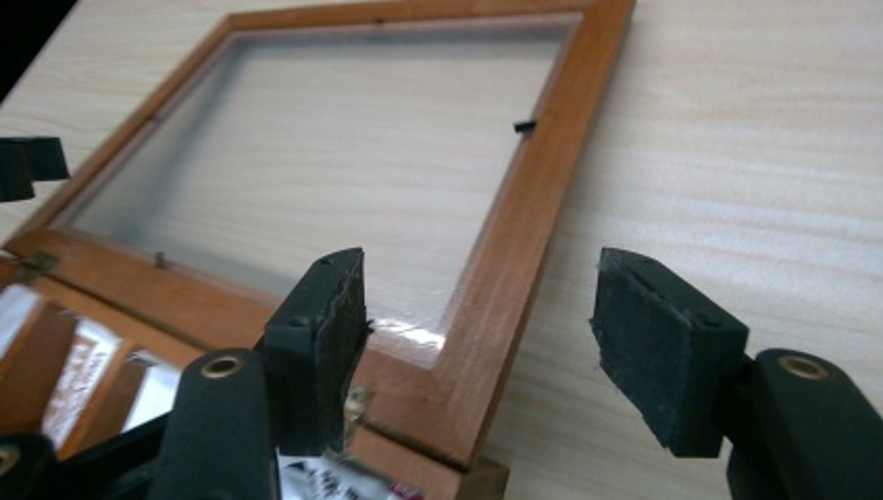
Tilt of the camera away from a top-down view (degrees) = 32
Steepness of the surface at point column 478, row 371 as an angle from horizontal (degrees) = 12
